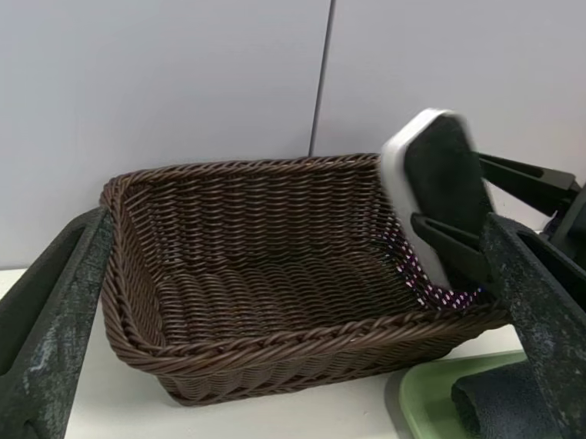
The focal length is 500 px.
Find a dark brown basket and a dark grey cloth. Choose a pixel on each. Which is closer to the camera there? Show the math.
Dark brown basket: pixel (273, 297), depth ≈ 43.8 cm
Dark grey cloth: pixel (501, 408), depth ≈ 32.3 cm
Comparison: 32.3 < 43.8
Answer: dark grey cloth
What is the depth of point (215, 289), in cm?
44.1
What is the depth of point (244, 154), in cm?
43.3
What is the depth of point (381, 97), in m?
0.425
